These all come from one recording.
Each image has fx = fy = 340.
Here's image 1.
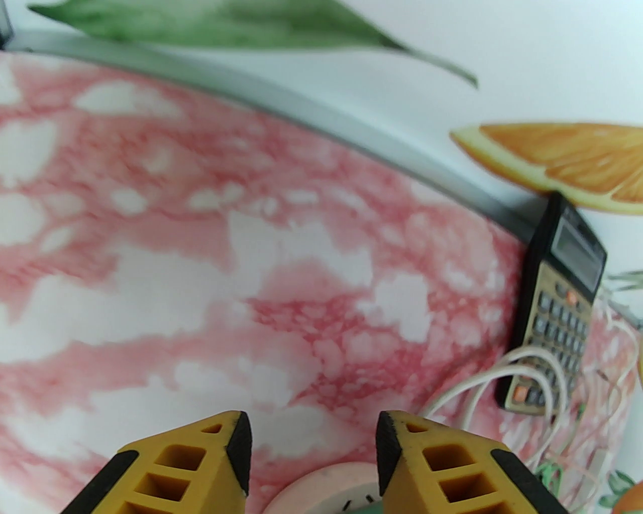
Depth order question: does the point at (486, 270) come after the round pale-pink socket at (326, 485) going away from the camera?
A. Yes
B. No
A
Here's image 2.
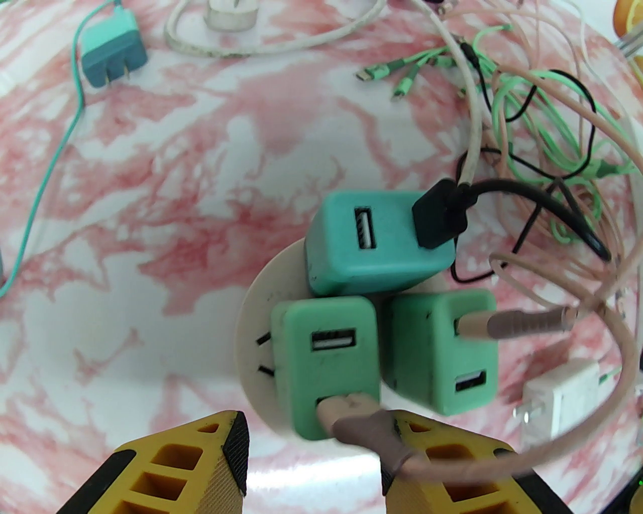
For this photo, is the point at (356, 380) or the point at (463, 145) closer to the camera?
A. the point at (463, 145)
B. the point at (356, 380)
B
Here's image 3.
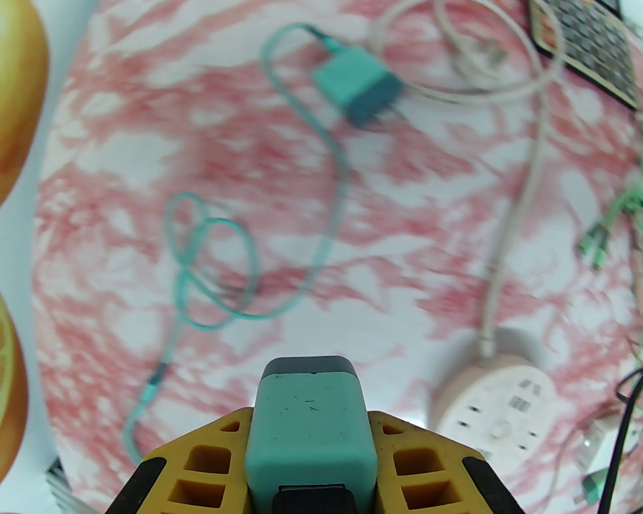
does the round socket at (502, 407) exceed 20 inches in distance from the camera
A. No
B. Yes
A
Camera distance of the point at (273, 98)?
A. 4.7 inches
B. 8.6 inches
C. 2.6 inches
B
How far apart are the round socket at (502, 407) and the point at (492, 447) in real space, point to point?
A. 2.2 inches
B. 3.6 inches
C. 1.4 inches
C
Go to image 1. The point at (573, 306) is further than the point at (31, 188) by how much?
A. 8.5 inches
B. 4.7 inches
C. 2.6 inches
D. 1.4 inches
B
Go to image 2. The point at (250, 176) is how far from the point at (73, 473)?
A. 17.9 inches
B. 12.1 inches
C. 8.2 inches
C
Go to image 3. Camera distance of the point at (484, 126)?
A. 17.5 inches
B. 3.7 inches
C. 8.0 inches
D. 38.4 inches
C
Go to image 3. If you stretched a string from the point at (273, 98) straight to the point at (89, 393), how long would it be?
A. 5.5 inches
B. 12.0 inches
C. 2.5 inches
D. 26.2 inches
B
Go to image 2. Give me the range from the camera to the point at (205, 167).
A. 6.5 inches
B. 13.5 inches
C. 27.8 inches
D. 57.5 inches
A
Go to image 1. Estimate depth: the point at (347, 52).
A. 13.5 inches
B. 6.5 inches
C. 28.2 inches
B
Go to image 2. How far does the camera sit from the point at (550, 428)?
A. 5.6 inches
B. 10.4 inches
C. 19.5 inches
A
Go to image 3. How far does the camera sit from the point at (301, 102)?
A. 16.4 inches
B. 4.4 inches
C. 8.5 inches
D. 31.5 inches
C
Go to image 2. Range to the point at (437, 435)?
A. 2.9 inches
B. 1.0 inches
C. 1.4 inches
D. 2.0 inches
A
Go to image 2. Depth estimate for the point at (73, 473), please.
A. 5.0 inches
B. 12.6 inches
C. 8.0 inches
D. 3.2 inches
A
